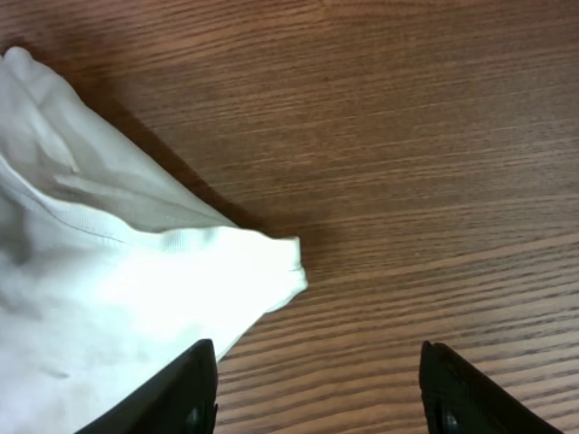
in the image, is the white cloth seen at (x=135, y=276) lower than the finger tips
no
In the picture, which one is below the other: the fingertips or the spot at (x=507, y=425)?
the spot at (x=507, y=425)
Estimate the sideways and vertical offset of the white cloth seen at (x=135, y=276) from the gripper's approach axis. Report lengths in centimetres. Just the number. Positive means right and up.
(-8.8, -2.8)
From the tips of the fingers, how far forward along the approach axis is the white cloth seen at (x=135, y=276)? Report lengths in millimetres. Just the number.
78
